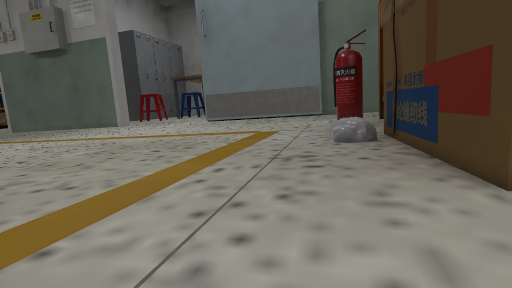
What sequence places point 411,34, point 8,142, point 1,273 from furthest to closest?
1. point 8,142
2. point 411,34
3. point 1,273

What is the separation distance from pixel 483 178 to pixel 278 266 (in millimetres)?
413

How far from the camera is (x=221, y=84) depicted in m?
3.053

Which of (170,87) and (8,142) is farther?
(170,87)

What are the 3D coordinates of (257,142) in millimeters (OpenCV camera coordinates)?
(6, -6, 1130)

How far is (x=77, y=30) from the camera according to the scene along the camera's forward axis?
352.3 centimetres

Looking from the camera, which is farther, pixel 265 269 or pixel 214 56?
pixel 214 56

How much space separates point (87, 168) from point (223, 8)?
2.573 m

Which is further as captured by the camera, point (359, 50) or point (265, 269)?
point (359, 50)

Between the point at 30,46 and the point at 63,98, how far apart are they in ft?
2.423

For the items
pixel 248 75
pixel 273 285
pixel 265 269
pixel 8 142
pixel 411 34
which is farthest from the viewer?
pixel 248 75

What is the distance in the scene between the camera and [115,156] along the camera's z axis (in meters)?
1.023

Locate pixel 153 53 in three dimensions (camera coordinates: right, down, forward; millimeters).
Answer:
(-2247, -1984, 6156)

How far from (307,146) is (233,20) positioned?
7.844 ft

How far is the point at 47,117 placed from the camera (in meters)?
3.869

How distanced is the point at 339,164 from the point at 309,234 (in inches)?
14.17

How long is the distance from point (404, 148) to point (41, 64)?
14.962 ft

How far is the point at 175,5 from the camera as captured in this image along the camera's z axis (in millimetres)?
7345

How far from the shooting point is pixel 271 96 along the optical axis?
292.1cm

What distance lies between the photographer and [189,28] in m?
7.335

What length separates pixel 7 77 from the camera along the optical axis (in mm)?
3959

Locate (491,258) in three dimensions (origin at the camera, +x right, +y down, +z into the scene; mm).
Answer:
(208, 101, 248)

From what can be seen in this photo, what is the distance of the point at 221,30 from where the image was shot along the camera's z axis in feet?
9.720
